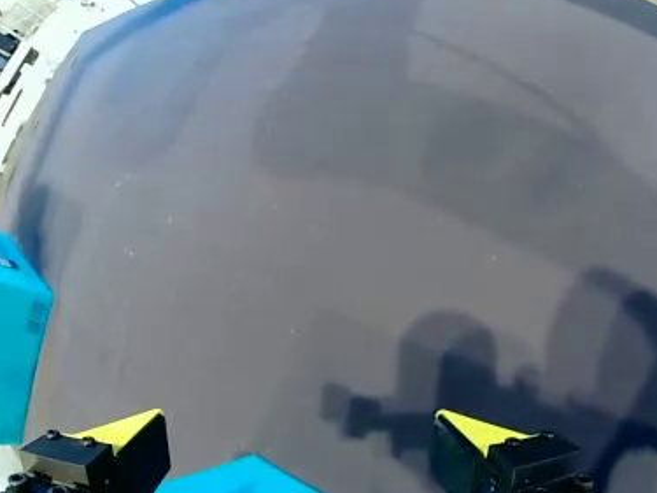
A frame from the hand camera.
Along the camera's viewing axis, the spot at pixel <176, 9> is 57.8 centimetres out.
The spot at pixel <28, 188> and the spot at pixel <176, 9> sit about 49.1 centimetres from each other.
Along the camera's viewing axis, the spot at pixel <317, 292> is 30.4 centimetres out.
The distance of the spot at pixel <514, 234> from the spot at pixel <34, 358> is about 65.2 centimetres.
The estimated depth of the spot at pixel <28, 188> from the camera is 60.8 centimetres.
